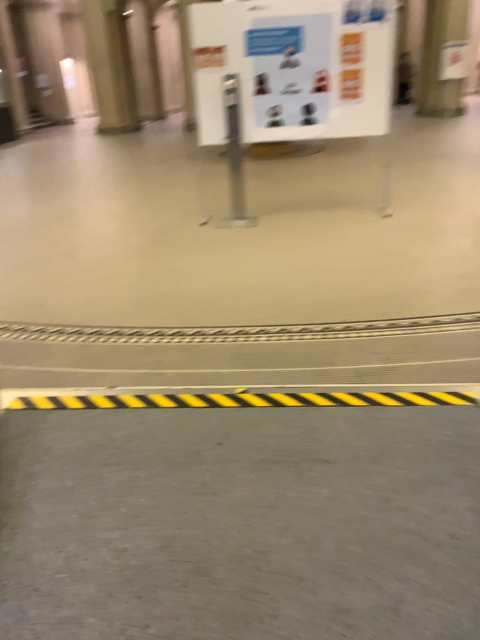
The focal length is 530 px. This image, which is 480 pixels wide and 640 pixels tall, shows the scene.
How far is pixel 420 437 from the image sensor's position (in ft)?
6.78

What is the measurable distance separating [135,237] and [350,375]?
2.99m

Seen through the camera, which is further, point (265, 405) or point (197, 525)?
point (265, 405)

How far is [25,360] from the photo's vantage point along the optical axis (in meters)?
2.86

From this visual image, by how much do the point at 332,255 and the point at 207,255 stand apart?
3.35ft

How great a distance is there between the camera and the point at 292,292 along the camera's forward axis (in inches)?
139

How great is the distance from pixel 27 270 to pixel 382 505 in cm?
346

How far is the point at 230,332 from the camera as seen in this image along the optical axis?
3.04 metres

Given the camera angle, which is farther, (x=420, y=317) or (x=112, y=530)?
(x=420, y=317)

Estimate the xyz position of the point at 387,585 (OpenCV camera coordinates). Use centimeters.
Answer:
(42, 76, 149)

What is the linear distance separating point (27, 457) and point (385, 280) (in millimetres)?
2529

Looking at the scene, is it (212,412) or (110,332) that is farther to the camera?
(110,332)

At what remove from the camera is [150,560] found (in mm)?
1617

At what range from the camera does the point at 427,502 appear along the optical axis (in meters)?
1.75

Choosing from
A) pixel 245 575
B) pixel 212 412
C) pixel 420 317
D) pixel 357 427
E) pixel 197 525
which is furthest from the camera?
pixel 420 317

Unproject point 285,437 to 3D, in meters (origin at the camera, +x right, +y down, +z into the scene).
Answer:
(0.19, 0.50, 2.13)

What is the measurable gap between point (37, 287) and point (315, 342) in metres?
2.19

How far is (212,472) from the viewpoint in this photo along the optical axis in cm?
197

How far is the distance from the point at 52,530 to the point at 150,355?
47.5 inches

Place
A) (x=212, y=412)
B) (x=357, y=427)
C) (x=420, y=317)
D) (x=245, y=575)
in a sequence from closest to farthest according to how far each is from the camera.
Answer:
(x=245, y=575), (x=357, y=427), (x=212, y=412), (x=420, y=317)

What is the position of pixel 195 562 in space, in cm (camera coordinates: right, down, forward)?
(-13, 75, 160)

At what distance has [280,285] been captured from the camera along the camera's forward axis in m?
3.67

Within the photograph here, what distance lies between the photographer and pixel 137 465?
2029 mm
